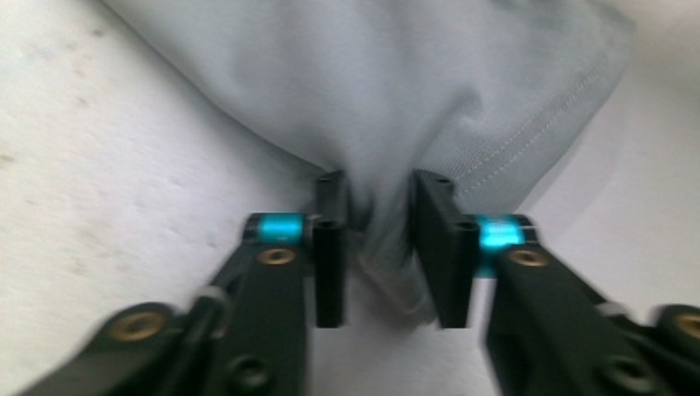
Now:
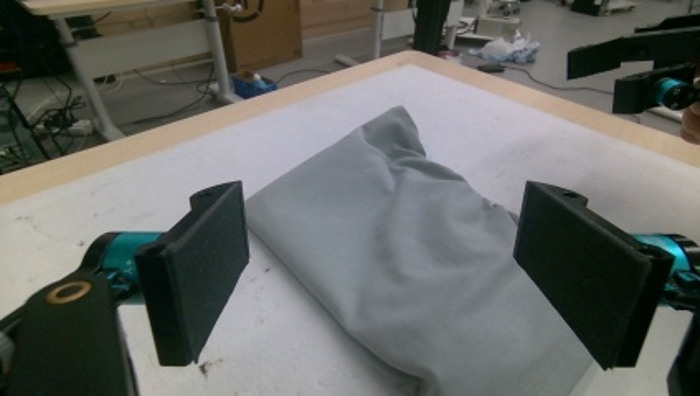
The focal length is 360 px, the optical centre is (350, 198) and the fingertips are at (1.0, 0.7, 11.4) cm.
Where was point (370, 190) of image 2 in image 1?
out of view
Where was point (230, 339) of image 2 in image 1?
[27, 129]
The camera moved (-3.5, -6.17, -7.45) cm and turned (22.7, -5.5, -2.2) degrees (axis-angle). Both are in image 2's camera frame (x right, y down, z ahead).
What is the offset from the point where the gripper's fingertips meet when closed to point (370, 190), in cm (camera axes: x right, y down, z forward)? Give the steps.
In image 1: out of view, so can't triangulate
Depth by eye: about 31.3 cm
Right of the camera = (x - centre x) * depth / focal length = (370 - 350) * 31.3 / 360 = 1.7 cm
Down from the camera = (y - centre y) * depth / focal length = (190 - 198) * 31.3 / 360 = -0.7 cm
From the fingertips = (right, down, depth) - fingertips = (1.7, -0.7, 31.3) - (1.0, 0.7, 11.4) = (0.7, -1.4, 19.9) cm
Between the fingers? no
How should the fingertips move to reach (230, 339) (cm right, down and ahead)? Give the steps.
In image 1: (27, 129)
Lens distortion: small
Without the rotation = (27, 129) rotated by (-22.7, 5.5, 2.2) degrees = (85, 262)
Parallax in x = 85 - 230 = -145 px
Pixels from centre = 85 - 350 = -265 px
Depth = (focal length * move right - pixels from centre * move ahead) / parallax = (360 * (-3.5) - (-265) * (-7.45)) / (-145) = (-1260 - 1974.25) / (-145) = -3234.25 / (-145) = 22.3 cm
Right of the camera = (x - centre x) * depth / focal length = (230 - 350) * 22.3 / 360 = -7.4 cm
Down from the camera = (y - centre y) * depth / focal length = (339 - 198) * 22.3 / 360 = 8.7 cm
From the fingertips = (right, down, depth) - fingertips = (-7.4, 8.7, 22.3) - (1.0, 0.7, 11.4) = (-8.4, 8.0, 10.9) cm
Between the fingers? no
